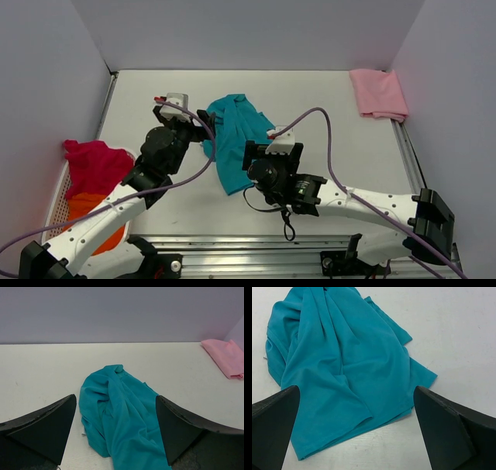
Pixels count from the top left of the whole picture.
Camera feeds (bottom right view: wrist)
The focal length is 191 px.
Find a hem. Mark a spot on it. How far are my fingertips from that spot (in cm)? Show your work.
Where the fingertips would meet: at (352, 387), depth ≈ 14.9 cm
Hem: at (339, 433), depth ≈ 31.7 cm
Forward = object depth - fingertip depth = 31.7 - 14.9 = 16.8 cm
Right of the fingertips ≈ -2.6 cm
Down from the fingertips ≈ 9.9 cm
Total distance = sqrt(forward^2 + right^2 + down^2) = sqrt(16.8^2 + (-2.6)^2 + 9.9^2) = 19.7 cm
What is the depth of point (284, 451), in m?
0.12
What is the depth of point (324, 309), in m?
0.40
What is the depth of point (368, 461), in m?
0.30
